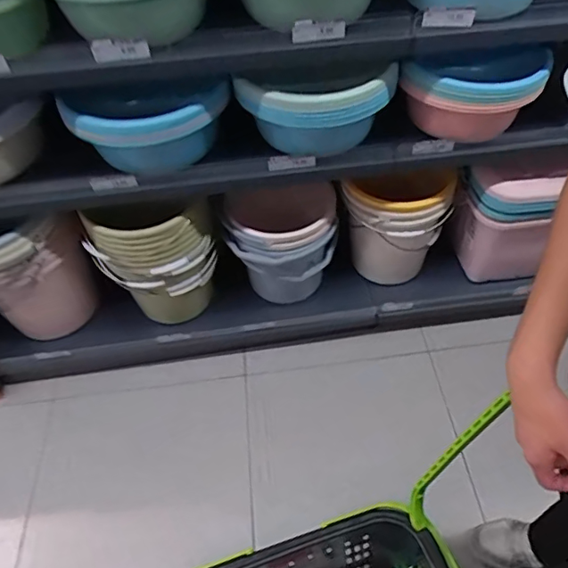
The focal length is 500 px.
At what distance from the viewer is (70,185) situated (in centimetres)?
119.7

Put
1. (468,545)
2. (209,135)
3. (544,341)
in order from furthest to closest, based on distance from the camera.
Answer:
(468,545), (209,135), (544,341)

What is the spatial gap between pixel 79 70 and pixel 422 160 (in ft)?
2.580

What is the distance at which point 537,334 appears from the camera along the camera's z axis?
1.648 ft

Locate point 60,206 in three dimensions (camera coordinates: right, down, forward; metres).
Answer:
(-0.536, -0.188, 1.219)

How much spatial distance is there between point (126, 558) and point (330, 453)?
0.615 meters

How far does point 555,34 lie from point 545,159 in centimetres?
36.1

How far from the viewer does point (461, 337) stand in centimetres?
168.3

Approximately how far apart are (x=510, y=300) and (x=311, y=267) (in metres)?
0.695

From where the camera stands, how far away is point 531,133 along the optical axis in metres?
1.226

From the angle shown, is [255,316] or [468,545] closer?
[468,545]

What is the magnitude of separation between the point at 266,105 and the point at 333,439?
3.325ft

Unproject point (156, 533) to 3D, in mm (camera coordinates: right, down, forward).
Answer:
(-350, 686, 1443)

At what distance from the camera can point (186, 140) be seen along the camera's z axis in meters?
1.110

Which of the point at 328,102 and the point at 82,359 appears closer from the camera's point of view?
the point at 328,102

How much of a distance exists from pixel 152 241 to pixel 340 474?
0.855 metres

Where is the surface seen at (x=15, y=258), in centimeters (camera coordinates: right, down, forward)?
(-71.7, -7.1, 137.3)

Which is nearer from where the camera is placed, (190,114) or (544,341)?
(544,341)

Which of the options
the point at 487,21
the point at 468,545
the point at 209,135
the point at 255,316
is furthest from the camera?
the point at 255,316

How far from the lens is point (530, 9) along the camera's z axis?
101.5 centimetres

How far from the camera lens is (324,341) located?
1736 millimetres

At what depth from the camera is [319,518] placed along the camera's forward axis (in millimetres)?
1428

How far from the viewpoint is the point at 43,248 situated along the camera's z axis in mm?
1391
